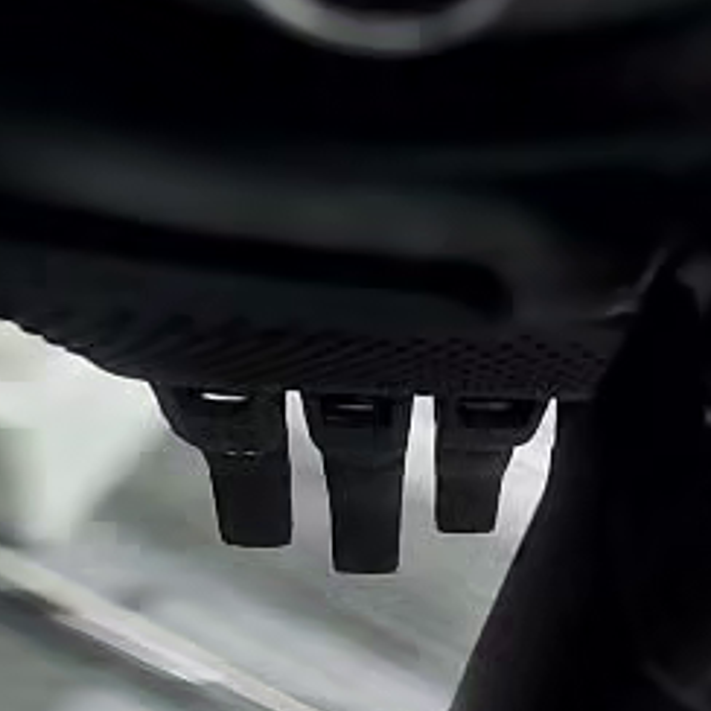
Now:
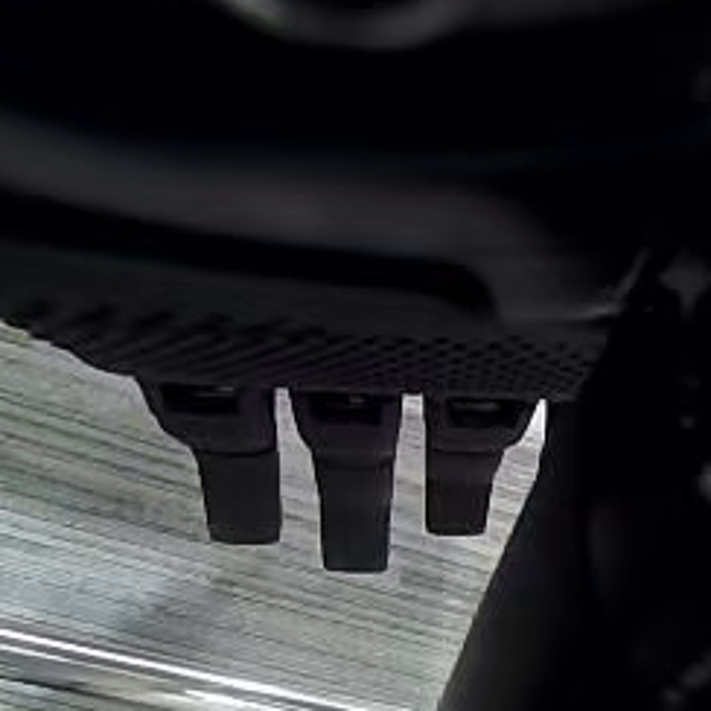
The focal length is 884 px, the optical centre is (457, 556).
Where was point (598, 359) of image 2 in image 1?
on the gripper
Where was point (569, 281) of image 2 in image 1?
on the gripper
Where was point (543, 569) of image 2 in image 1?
on the gripper
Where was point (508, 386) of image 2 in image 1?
on the gripper
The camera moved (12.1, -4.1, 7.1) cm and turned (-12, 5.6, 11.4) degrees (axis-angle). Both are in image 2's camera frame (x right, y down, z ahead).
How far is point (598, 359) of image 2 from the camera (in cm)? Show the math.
In image 1: it moves with the camera, so can't triangulate
Depth ≈ 6.6 cm
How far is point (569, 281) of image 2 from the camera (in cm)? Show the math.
In image 1: it moves with the camera, so can't triangulate
Depth ≈ 6.2 cm
